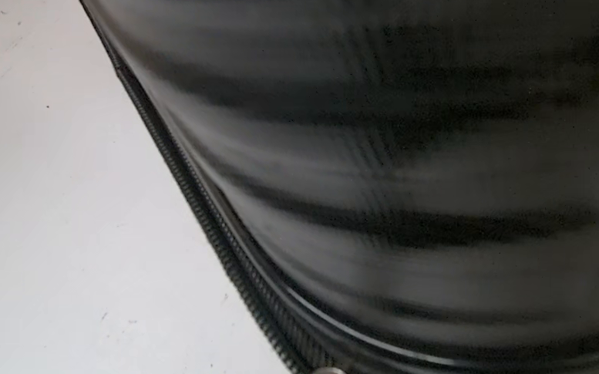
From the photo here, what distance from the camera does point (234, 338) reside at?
228 millimetres

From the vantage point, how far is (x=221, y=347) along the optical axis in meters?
0.229

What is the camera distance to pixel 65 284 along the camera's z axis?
0.900 feet

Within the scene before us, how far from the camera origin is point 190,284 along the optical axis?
251 millimetres

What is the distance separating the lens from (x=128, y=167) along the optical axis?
0.310 meters

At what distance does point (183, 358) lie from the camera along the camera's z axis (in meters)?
0.231

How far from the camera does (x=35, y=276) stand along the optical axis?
0.284m

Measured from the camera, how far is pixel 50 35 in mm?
424

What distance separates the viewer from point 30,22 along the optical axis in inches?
17.61

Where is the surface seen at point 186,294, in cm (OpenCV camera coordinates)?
(-5.4, 4.9, 24.9)
